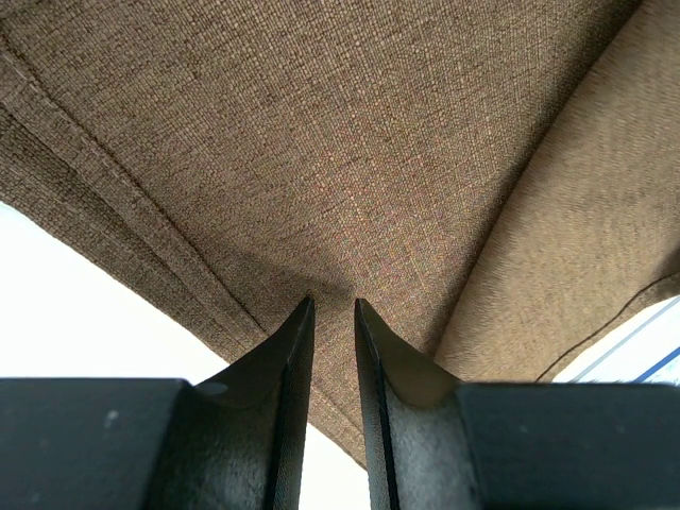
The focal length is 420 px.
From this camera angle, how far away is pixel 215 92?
3.75 inches

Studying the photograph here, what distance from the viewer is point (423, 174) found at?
129 millimetres

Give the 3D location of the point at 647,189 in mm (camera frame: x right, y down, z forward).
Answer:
(114, -25, 153)

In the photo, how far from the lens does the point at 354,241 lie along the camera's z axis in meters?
0.136

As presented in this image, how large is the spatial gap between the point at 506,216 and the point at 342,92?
0.076 metres

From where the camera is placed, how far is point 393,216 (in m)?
0.135

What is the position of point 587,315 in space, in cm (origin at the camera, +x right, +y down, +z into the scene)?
(11.4, 2.7, 19.2)

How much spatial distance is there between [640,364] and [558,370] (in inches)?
5.05

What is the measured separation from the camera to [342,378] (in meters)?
0.177

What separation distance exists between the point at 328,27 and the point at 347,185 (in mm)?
42

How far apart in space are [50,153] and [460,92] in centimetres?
10.3

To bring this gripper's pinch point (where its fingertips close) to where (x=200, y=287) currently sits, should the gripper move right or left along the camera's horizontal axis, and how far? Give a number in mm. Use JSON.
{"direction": "left", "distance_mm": 39}

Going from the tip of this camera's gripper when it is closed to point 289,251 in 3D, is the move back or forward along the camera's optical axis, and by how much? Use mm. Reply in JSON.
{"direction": "back", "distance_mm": 20}

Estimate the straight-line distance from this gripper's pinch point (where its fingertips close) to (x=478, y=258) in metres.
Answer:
0.060

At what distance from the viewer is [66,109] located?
8.8cm

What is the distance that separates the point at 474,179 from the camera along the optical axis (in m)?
0.137

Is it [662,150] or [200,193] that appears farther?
[662,150]

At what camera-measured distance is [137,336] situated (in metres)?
0.135

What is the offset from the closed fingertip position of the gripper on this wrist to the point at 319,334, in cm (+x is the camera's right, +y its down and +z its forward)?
(-0.5, 1.1, 0.7)

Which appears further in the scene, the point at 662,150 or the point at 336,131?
the point at 662,150

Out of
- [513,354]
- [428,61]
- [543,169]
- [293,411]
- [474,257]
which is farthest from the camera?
[513,354]

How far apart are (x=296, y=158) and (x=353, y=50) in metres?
0.030

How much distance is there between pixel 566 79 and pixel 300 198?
0.292ft

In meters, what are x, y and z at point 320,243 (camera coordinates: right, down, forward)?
(-0.007, -0.004, 0.132)

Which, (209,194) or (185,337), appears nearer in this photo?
(209,194)

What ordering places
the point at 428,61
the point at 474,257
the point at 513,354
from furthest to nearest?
the point at 513,354
the point at 474,257
the point at 428,61

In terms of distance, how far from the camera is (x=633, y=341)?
0.264m
